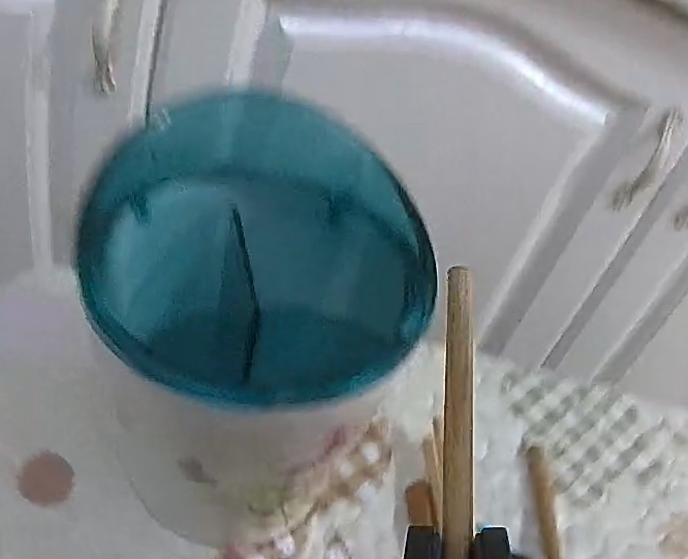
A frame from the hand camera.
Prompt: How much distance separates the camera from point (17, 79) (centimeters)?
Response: 44.7 cm

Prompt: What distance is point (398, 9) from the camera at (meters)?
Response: 0.431 m

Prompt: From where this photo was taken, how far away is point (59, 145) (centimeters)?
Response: 49.0 cm

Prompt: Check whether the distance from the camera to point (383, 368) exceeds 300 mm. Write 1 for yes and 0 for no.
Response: 0

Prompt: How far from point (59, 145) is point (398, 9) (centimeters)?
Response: 28.8 cm

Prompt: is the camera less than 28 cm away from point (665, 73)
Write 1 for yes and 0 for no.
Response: 0

